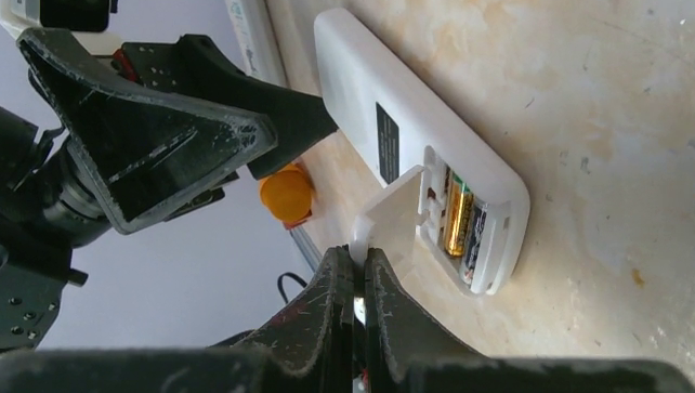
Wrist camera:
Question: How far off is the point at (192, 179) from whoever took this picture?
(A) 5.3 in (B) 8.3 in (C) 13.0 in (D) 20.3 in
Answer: (B)

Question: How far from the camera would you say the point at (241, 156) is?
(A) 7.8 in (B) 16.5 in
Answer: (A)

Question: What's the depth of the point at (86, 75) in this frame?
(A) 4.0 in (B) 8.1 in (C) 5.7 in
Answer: (B)

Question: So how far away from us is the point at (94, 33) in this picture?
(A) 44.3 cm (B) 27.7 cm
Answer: (B)

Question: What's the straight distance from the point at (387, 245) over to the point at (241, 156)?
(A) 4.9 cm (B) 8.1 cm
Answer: (B)

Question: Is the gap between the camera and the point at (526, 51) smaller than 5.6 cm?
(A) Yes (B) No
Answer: (B)

